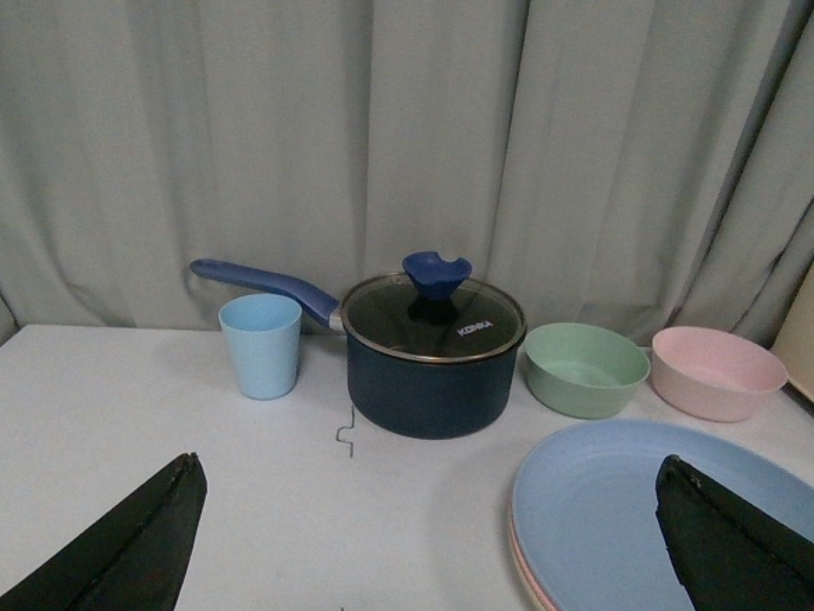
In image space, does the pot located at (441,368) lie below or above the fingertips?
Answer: The pot located at (441,368) appears above the fingertips in the 2D image.
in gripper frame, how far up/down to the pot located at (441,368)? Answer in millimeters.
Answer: The TCP, moving up or down in the gripper's own frame to center on the pot located at (441,368), needs to go 173 mm down.
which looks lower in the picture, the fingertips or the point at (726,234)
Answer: In the picture, the fingertips appear lower than the point at (726,234).
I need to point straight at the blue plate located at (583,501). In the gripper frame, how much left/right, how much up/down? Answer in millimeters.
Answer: It's 157 mm right and 249 mm down in the gripper's frame.
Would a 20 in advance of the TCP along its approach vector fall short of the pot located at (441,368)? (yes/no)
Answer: No
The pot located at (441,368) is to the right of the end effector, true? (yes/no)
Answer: Yes
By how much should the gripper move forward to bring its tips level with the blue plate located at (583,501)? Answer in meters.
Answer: 0.229 m more.
